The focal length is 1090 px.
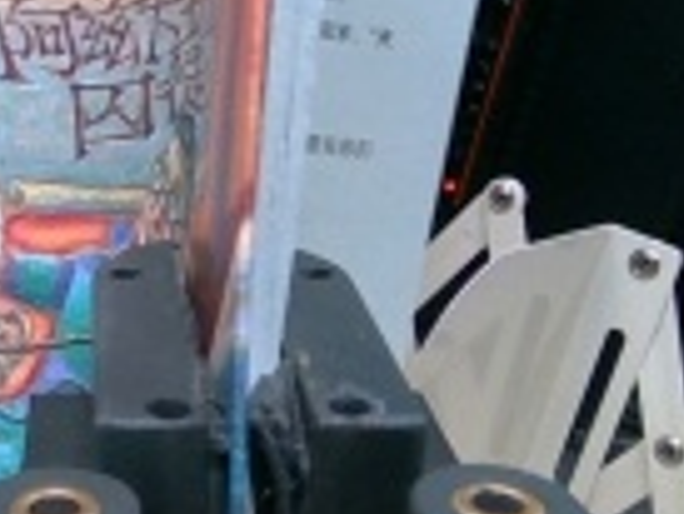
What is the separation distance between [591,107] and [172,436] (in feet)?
6.284

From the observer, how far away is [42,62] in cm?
12.4

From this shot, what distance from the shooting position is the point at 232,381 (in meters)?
0.089

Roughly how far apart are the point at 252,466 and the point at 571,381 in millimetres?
307

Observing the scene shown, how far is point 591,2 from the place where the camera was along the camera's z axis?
193.4 centimetres

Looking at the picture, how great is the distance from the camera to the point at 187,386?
81 millimetres

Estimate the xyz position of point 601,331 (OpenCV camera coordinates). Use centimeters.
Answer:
(8.0, 2.4, 36.9)

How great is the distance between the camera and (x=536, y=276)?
1.214 ft

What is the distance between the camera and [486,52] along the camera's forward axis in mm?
2130

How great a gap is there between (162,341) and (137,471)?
15 millimetres

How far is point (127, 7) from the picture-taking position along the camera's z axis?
12.4cm

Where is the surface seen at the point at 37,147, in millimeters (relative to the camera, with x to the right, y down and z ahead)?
(-36, -13, 126)

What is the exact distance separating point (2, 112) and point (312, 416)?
0.215ft

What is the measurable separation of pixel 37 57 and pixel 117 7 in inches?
0.44

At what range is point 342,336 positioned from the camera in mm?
92

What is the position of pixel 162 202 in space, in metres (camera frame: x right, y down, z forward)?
(-0.022, -0.007, 0.130)

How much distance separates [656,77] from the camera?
1786mm
